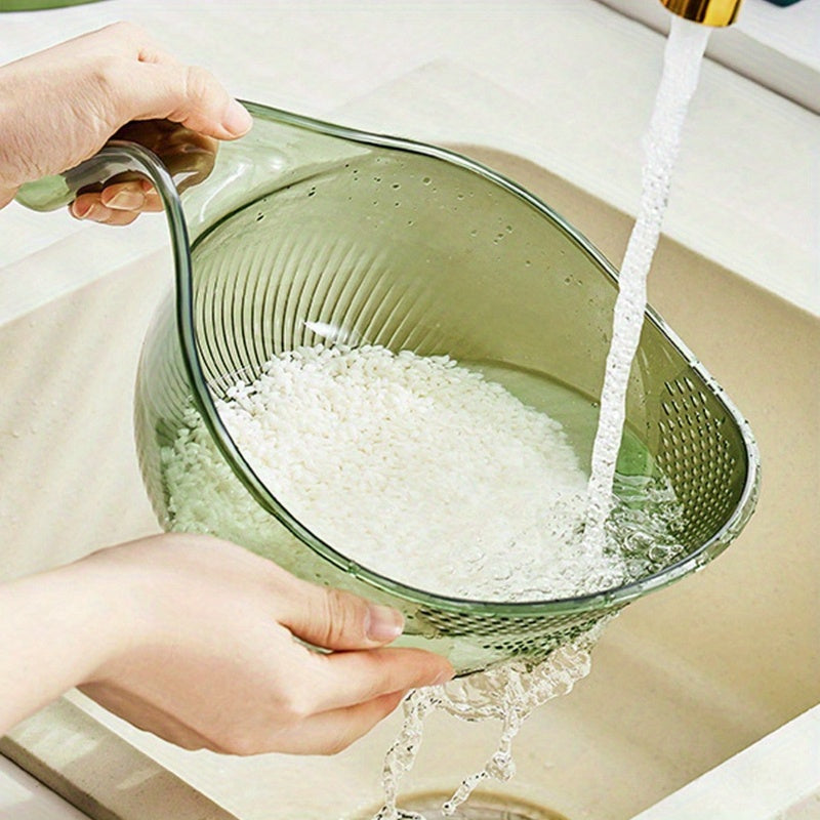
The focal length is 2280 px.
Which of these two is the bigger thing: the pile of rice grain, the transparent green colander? the transparent green colander
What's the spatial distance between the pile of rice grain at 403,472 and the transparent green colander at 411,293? ~10.3 centimetres
